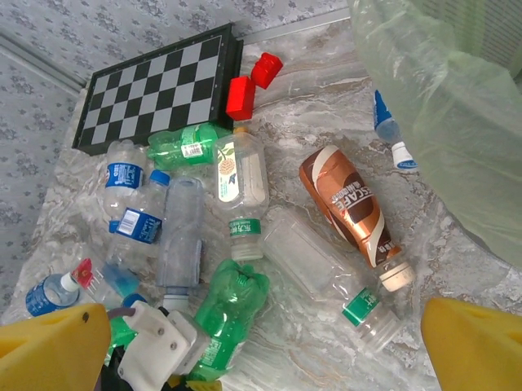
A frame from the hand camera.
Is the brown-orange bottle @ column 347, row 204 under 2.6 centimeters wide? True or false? false
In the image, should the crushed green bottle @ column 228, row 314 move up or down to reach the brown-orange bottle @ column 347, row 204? up
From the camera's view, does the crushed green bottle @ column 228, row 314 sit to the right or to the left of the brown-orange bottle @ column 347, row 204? left
